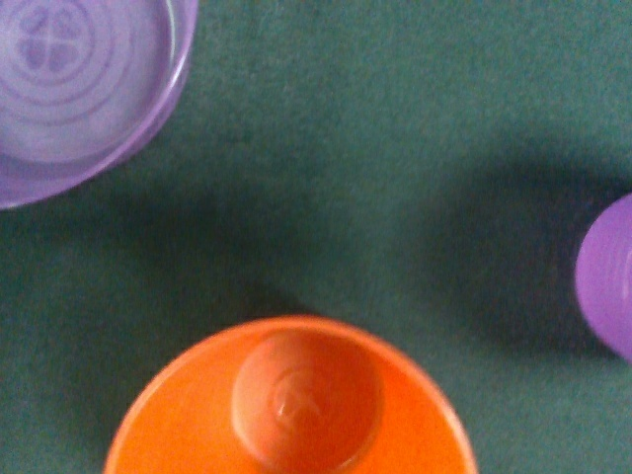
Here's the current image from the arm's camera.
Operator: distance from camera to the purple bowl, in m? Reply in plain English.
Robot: The camera is separated from the purple bowl by 0.21 meters.
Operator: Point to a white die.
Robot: I don't see a white die.
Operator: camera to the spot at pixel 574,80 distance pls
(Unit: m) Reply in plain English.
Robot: Relative to the camera, the spot at pixel 574,80 sits at a depth of 0.20 meters.
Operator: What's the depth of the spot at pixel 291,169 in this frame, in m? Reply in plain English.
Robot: The spot at pixel 291,169 appears at a camera distance of 0.21 meters.
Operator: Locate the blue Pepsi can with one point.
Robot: The camera can't see the blue Pepsi can from here.
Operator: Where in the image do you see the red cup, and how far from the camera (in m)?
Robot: 295,405, 0.21 meters
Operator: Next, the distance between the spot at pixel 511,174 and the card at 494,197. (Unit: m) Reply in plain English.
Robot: No card in view, so I can't say.
